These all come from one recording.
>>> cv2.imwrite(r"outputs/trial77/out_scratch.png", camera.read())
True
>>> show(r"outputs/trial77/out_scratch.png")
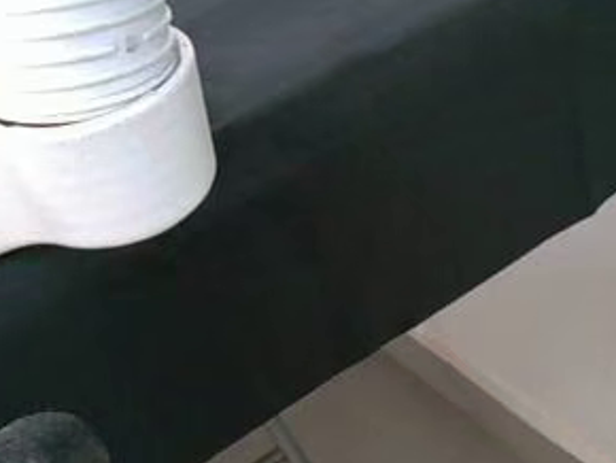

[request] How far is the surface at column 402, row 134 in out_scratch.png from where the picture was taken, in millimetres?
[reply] The picture puts the surface at column 402, row 134 in out_scratch.png at a depth of 313 millimeters.
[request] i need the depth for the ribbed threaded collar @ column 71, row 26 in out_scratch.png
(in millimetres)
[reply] The ribbed threaded collar @ column 71, row 26 in out_scratch.png appears at a camera distance of 234 millimeters.
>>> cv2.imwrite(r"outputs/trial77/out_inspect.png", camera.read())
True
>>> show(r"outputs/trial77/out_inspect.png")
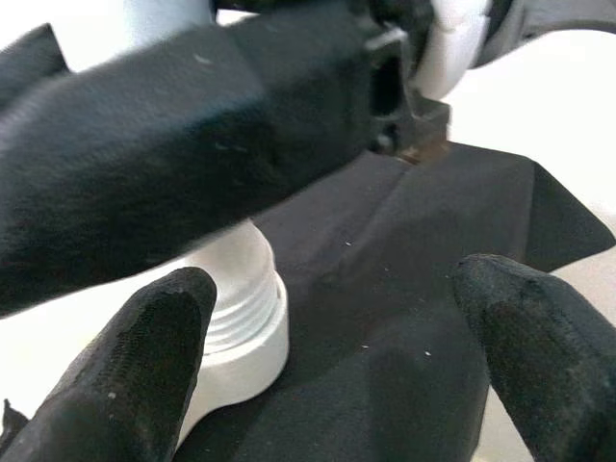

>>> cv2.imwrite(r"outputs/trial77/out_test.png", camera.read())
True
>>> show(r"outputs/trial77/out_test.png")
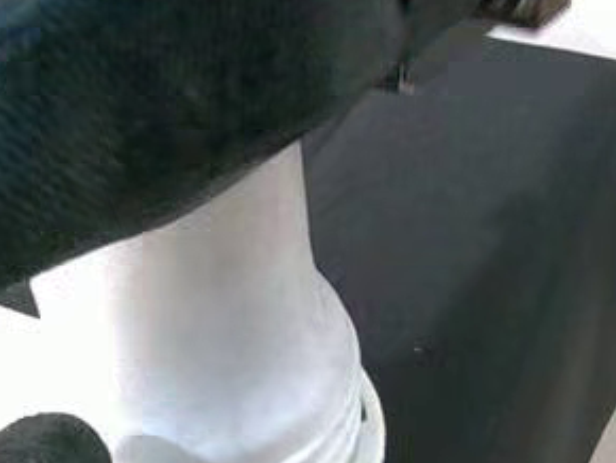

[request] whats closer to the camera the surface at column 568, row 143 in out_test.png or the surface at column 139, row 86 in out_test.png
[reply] The nearer to the camera, of the surface at column 568, row 143 in out_test.png and the surface at column 139, row 86 in out_test.png, is the surface at column 139, row 86 in out_test.png.
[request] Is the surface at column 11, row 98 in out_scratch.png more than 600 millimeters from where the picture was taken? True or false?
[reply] false
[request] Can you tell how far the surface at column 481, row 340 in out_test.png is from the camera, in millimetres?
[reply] Seen from the camera, the surface at column 481, row 340 in out_test.png lies at a depth of 240 millimeters.
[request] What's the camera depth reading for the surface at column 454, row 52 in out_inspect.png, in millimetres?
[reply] The depth of the surface at column 454, row 52 in out_inspect.png is 94 millimeters.
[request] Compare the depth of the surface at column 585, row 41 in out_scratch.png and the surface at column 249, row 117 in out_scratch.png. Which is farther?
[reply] Ranking the surface at column 585, row 41 in out_scratch.png and the surface at column 249, row 117 in out_scratch.png by depth, the farther comes out as the surface at column 585, row 41 in out_scratch.png.
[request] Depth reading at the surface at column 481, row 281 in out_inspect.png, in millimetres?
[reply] As far as I can tell, the surface at column 481, row 281 in out_inspect.png is 89 millimeters from the camera.
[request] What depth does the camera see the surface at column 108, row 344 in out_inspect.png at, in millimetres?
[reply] The distance from the camera to the surface at column 108, row 344 in out_inspect.png is 66 millimeters.
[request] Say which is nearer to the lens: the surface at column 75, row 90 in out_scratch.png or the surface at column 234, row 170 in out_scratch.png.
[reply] Comparing the surface at column 75, row 90 in out_scratch.png and the surface at column 234, row 170 in out_scratch.png, the smaller distance from the camera belongs to the surface at column 75, row 90 in out_scratch.png.
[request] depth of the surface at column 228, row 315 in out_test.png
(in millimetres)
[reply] Relative to the camera, the surface at column 228, row 315 in out_test.png sits at a depth of 126 millimeters.
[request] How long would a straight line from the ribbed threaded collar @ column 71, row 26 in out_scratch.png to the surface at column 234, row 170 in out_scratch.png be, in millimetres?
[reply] The ribbed threaded collar @ column 71, row 26 in out_scratch.png and the surface at column 234, row 170 in out_scratch.png are 69 millimeters apart.
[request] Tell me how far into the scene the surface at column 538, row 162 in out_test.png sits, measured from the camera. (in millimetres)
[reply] From the lens, the surface at column 538, row 162 in out_test.png is about 306 millimeters away.
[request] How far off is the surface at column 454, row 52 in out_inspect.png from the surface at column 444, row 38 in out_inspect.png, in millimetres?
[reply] From the surface at column 444, row 38 in out_inspect.png to the surface at column 454, row 52 in out_inspect.png it is 5 millimeters.
